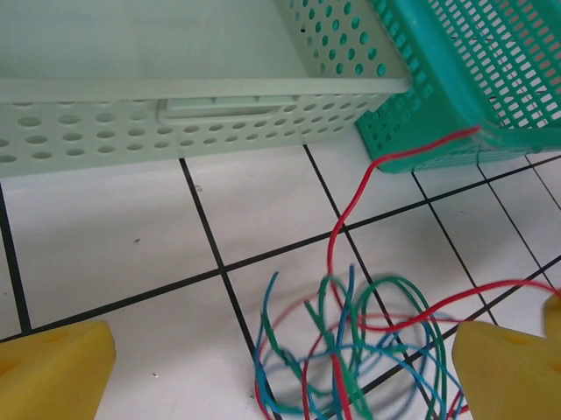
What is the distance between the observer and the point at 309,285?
0.228 m

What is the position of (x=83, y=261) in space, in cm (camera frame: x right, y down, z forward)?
(-10.3, 2.6, 18.2)

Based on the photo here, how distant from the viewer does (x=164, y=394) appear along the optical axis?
0.564 ft

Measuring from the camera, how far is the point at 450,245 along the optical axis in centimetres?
29.7

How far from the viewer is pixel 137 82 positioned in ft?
0.463

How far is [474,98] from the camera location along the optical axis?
1.320 feet

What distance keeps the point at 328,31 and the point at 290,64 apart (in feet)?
0.147

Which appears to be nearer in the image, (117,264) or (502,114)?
(117,264)

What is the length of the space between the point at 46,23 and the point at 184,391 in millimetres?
247

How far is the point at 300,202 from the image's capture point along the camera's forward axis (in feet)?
0.829

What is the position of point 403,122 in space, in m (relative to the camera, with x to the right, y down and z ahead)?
(0.090, -0.064, 0.248)

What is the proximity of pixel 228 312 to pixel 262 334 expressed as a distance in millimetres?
24

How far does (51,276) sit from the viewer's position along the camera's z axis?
0.570 feet

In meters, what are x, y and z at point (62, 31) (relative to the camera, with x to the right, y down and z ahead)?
(-0.145, -0.122, 0.230)

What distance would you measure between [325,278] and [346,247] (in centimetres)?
3.2

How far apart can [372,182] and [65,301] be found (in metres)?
0.231

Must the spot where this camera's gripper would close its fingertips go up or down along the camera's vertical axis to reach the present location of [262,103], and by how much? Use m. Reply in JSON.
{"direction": "up", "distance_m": 0.090}

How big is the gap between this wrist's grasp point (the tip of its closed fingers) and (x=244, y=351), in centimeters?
11.3

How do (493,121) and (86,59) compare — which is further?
(493,121)

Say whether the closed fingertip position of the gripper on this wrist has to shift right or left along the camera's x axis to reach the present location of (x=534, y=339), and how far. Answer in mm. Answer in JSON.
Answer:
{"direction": "right", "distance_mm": 57}

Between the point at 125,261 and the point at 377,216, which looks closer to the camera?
the point at 125,261

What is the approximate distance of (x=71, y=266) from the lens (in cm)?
17.9

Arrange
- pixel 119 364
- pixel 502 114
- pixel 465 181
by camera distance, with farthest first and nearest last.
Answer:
pixel 502 114, pixel 465 181, pixel 119 364

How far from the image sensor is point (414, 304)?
0.255 meters

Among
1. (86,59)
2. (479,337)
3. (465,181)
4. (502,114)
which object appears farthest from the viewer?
(502,114)

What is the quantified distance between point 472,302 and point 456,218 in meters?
0.076

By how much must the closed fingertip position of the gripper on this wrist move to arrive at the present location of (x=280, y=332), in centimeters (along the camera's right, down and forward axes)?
(-0.1, 3.9, 11.4)
